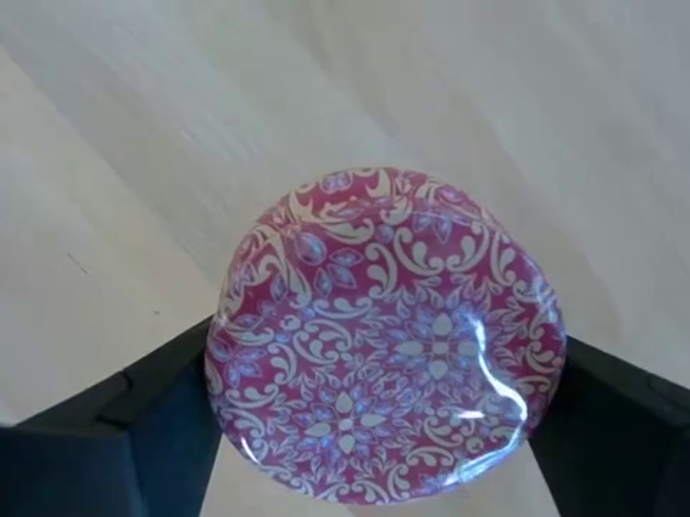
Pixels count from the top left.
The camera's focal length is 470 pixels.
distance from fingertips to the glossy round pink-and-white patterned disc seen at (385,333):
0.03 meters
